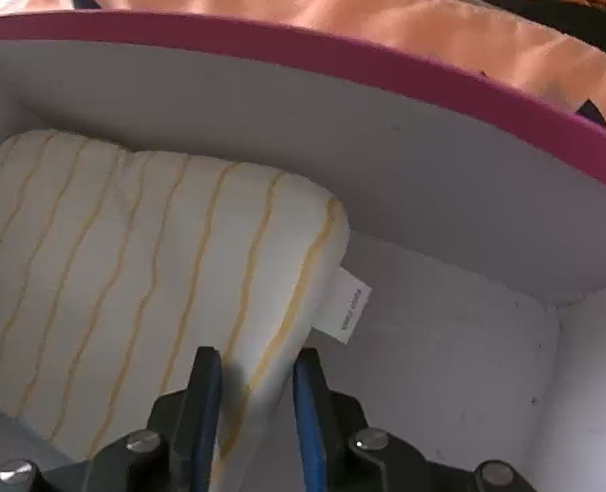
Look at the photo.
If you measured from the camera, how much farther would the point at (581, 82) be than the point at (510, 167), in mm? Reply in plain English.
The point at (581, 82) is farther from the camera than the point at (510, 167) by 106 mm.
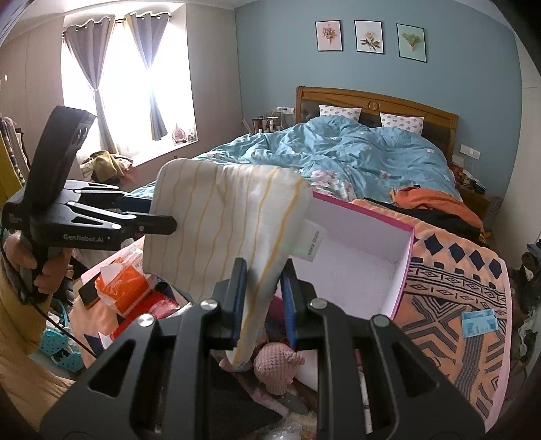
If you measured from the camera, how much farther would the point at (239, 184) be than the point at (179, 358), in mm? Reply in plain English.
The point at (239, 184) is farther from the camera than the point at (179, 358) by 96 mm.
